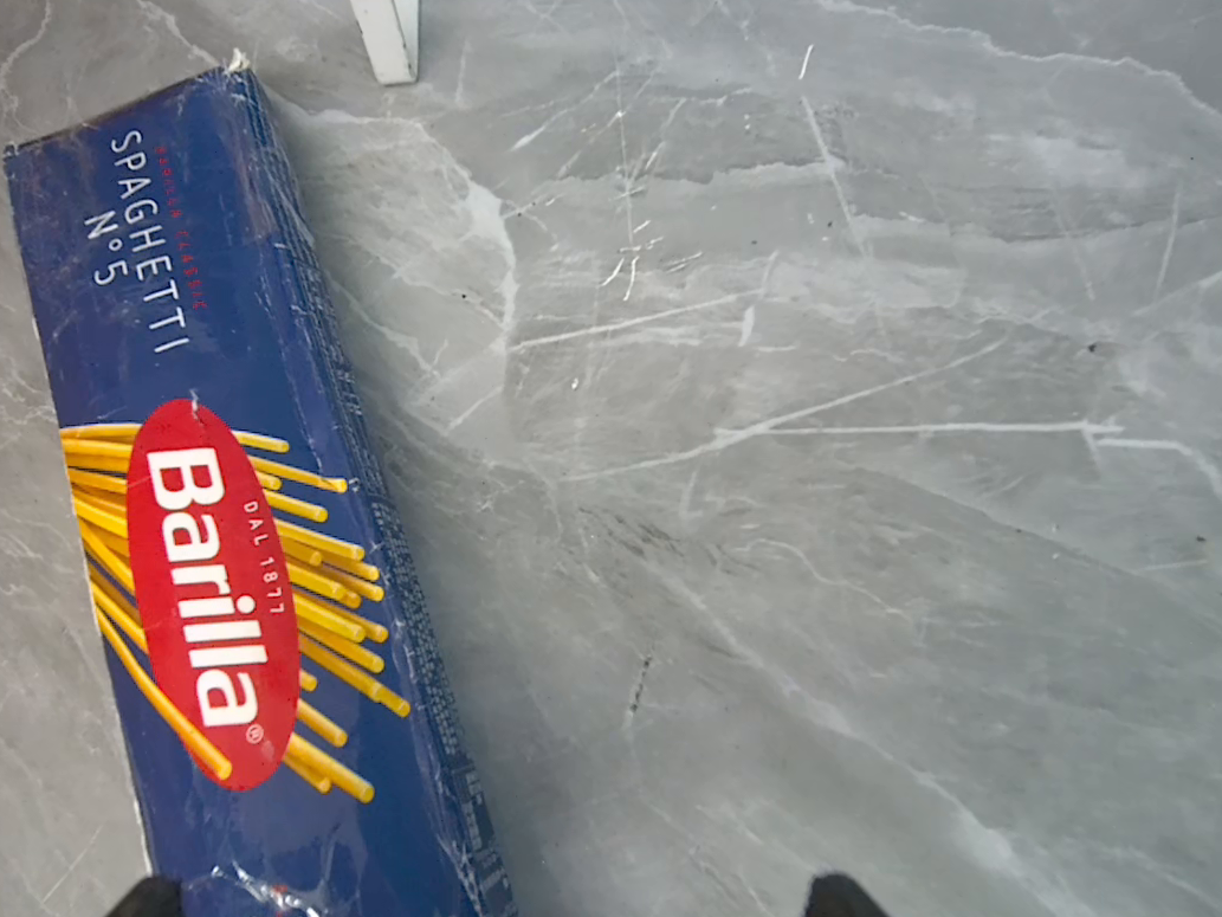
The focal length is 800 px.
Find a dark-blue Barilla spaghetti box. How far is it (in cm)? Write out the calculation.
Pixel: (234, 560)
Edge pixels: (120, 708), (426, 623)
Apparent span = √((426 − 120)² + (708 − 623)²) = 318 px
Physical span ≈ 6.6 cm
Distance from the camera = focal length × physical span / apparent span = 800 × 6.6 / 318 = 16.6 cm
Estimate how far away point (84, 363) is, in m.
0.19
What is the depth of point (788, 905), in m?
0.18
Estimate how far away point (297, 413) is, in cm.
18.9
